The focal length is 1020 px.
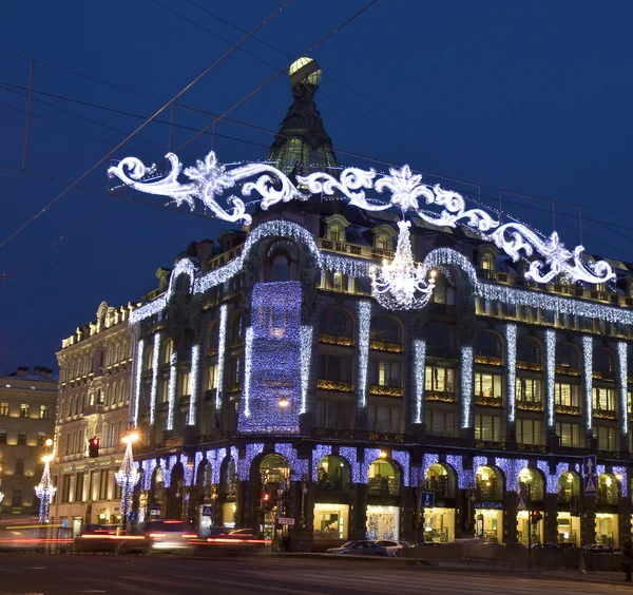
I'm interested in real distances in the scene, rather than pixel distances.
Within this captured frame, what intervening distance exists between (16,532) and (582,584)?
30.2m

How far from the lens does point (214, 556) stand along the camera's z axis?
49.2 m

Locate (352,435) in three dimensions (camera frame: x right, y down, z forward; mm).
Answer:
(2577, 9749, 72438)

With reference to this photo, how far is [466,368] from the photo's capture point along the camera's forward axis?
257 feet

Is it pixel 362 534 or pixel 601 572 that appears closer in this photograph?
pixel 601 572

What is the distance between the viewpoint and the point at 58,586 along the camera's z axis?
82.1ft

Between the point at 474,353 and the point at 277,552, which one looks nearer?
the point at 277,552

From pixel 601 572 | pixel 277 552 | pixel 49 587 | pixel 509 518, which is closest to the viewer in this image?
pixel 49 587

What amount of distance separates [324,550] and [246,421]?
10.3m

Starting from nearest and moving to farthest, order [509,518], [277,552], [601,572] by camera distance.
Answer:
[601,572], [277,552], [509,518]

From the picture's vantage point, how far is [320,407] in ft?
238

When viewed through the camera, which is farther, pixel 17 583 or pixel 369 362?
pixel 369 362

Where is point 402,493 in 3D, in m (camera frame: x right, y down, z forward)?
(6.20, 14.12, 73.81)

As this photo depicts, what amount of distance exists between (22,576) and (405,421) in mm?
49285

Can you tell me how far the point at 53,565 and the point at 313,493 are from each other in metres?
36.8

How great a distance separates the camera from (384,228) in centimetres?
7831

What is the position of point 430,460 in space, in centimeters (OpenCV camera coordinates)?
(842, 1199, 7525)

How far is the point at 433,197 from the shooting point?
2432 inches

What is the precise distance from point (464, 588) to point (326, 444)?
143 feet

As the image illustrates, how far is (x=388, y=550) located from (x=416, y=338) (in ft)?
67.6

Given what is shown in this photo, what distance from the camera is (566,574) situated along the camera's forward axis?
4534 centimetres

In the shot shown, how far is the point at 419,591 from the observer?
2552 centimetres

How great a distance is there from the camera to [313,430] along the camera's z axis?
71.0 meters
